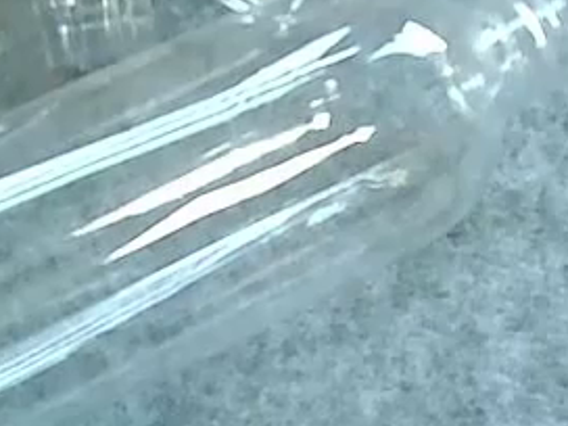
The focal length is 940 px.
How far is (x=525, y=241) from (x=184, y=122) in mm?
59

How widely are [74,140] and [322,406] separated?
58 mm

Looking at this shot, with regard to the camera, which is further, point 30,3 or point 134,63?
point 134,63

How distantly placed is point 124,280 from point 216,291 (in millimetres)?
14

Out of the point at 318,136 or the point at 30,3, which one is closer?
the point at 30,3

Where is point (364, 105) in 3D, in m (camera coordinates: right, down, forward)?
(0.013, -0.018, 0.161)

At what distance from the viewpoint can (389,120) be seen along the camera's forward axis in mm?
160

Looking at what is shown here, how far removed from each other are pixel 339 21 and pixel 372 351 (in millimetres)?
58

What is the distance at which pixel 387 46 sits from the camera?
0.165 m

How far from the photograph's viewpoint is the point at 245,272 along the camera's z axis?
0.148 meters

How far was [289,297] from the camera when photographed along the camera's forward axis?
0.484ft

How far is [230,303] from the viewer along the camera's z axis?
0.146 m

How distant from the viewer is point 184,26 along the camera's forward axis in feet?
0.534

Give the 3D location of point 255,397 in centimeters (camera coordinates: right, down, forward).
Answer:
(-0.4, 2.8, 14.1)

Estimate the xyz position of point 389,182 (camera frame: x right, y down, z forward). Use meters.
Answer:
(0.017, -0.005, 0.156)

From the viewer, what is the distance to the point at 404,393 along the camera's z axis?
0.473 feet

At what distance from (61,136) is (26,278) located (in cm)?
2.5

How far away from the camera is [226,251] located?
149 mm

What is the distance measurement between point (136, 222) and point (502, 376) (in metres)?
0.062

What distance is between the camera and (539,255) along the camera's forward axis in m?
0.154
